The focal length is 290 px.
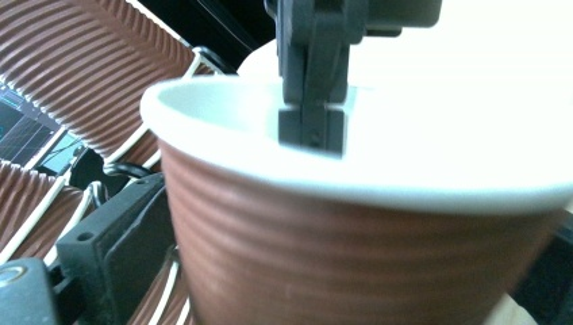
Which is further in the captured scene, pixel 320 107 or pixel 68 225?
pixel 68 225

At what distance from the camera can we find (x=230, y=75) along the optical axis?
189 mm

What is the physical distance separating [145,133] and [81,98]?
32 mm

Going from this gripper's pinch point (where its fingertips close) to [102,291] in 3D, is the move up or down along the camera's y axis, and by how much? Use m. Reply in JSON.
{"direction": "down", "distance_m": 0.020}

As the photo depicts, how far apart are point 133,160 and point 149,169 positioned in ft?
0.035

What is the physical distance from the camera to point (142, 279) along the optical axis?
0.236ft

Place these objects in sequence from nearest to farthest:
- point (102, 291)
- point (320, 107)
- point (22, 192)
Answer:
point (102, 291) < point (320, 107) < point (22, 192)

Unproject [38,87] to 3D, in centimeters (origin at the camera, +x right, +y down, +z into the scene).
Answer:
(-12.0, -3.6, 14.0)

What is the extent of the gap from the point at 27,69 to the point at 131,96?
0.044 meters

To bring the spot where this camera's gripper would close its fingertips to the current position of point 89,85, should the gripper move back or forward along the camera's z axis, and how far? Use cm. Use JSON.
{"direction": "forward", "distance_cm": 2.7}

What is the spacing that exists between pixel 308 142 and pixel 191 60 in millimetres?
106

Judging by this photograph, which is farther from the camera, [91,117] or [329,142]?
[91,117]

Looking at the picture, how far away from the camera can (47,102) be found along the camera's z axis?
14.6cm

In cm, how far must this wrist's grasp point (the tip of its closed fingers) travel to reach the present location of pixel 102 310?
7.5

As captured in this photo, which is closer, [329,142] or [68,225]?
[329,142]

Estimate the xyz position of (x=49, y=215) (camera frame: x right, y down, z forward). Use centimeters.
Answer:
(-11.0, 2.5, 13.5)

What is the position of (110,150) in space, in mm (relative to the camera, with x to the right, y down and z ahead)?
(-96, -6, 159)

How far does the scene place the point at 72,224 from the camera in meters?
0.140

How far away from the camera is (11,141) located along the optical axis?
5.010 ft

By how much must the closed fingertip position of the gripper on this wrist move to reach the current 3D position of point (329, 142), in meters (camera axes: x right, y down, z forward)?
(0.005, -0.014, -0.012)

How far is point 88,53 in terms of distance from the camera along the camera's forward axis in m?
0.136

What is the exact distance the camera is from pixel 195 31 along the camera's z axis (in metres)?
1.401

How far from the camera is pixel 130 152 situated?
0.158m

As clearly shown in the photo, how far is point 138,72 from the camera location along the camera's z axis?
0.482ft

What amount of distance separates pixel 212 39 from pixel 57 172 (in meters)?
1.194

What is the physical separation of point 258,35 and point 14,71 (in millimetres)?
1437

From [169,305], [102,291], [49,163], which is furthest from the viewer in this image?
[49,163]
